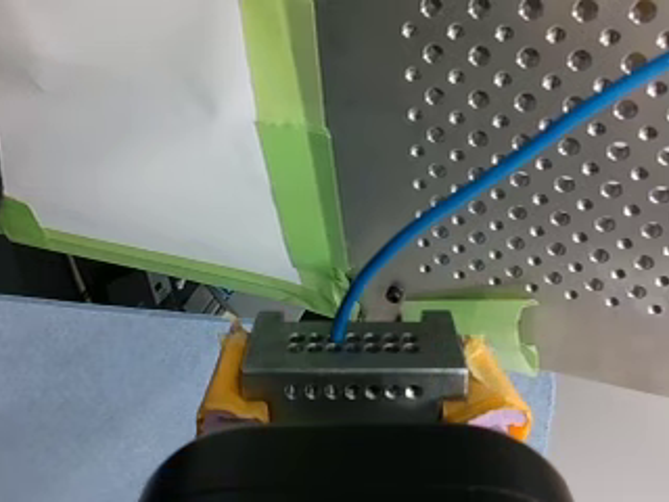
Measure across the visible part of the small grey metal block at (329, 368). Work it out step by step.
Actual size ≈ 4.1 cm
Opposite edges: (243, 368), (467, 368)
Apparent size = 467 − 243 = 224 px
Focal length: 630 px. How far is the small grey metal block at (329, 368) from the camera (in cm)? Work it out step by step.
Distance from the camera = focal length × actual size ÷ apparent size = 630 × 4.1 ÷ 224 = 11.5 cm
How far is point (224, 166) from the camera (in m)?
0.37
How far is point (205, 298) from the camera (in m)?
1.11
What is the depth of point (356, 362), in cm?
11.6
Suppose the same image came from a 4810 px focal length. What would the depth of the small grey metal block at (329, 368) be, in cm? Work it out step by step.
Distance from the camera = focal length × actual size ÷ apparent size = 4810 × 4.1 ÷ 224 = 88.0 cm
